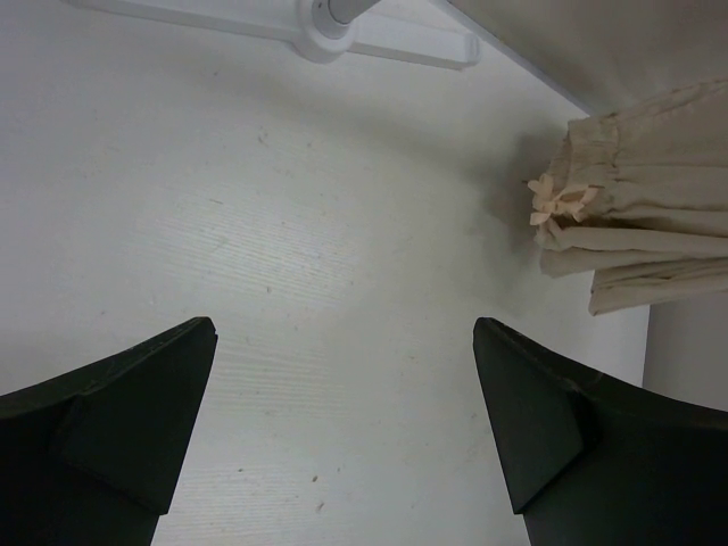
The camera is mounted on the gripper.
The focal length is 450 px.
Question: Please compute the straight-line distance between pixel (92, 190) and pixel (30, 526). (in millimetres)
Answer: 290 millimetres

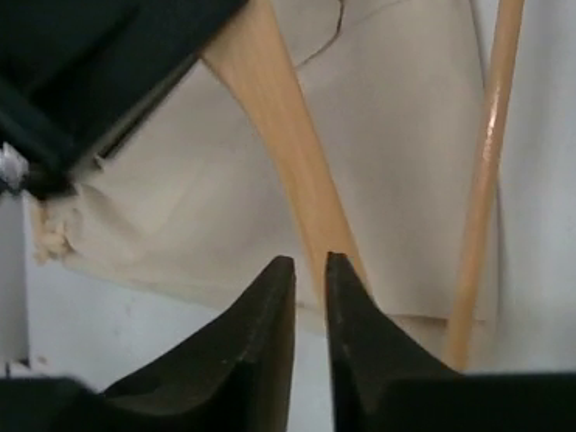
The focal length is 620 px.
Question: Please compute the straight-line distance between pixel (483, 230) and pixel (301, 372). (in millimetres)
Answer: 185 millimetres

